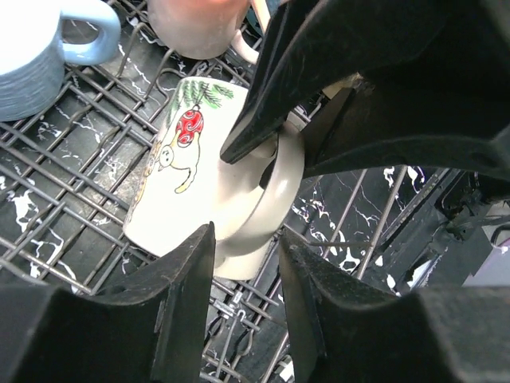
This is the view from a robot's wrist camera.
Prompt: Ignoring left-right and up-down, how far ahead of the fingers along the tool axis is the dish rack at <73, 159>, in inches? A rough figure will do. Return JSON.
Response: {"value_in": 4}

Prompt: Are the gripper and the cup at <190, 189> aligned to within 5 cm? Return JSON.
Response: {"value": true}

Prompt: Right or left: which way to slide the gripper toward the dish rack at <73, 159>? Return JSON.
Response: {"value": "left"}

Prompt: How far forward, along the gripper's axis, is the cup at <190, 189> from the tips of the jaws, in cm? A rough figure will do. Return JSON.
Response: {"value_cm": 3}

